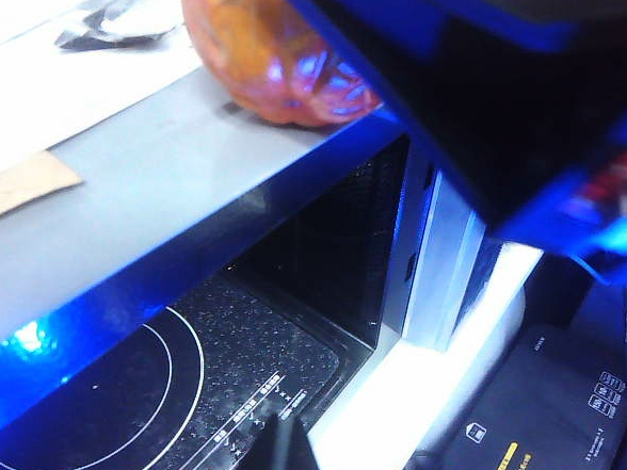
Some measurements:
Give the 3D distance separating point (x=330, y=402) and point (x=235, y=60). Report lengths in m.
0.251 m
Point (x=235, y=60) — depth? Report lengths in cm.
13.6 cm
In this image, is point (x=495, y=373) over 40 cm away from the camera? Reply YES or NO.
YES
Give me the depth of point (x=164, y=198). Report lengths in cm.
13.4 cm
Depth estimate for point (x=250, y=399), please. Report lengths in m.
0.326 m
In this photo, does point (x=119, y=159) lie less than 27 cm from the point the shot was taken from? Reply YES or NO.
YES
